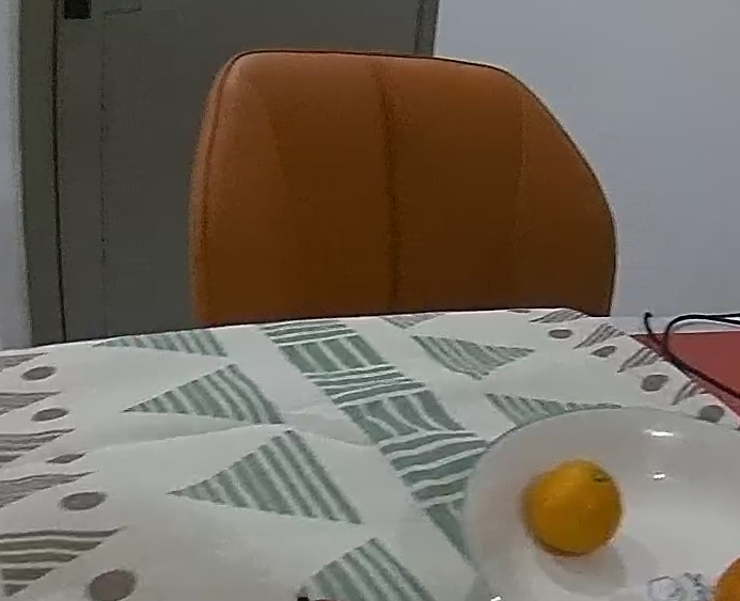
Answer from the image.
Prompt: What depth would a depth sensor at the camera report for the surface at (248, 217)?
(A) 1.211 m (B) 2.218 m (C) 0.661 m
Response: (C)

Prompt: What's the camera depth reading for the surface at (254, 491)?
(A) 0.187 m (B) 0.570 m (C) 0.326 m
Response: (C)

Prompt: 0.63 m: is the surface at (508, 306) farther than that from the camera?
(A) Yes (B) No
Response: (A)

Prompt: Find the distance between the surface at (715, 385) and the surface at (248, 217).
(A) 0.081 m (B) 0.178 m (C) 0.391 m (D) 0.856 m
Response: (C)

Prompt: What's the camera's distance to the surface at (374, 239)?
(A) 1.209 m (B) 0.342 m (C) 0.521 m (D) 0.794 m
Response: (D)

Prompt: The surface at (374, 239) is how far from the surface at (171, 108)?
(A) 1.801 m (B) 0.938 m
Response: (B)

